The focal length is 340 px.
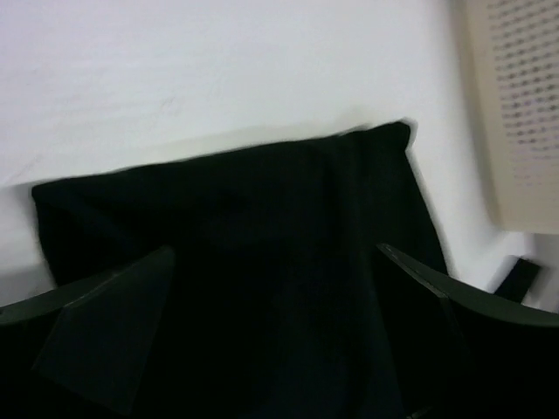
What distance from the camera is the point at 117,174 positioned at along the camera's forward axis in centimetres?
13.9

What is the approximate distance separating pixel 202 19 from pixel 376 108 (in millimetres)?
150

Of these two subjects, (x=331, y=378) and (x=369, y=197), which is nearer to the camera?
(x=331, y=378)

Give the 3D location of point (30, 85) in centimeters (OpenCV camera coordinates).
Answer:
(-9.1, -4.6, 12.2)

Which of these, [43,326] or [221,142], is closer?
[43,326]

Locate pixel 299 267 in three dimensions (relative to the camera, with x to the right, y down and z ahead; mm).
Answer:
(10, 30, 190)

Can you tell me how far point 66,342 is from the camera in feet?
0.266

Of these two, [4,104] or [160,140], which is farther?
[160,140]

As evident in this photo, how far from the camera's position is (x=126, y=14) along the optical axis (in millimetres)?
144

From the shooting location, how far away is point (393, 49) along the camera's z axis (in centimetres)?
28.2

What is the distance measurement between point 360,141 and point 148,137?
147 mm

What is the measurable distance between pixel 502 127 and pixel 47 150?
0.422 m

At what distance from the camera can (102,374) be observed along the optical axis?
9.7 centimetres

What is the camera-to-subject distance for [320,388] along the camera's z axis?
188 millimetres

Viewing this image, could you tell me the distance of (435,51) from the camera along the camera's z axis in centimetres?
33.3

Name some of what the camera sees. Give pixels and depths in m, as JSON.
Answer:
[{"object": "black shirt", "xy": [237, 227], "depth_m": 0.167}]

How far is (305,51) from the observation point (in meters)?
0.214

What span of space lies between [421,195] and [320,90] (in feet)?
0.417
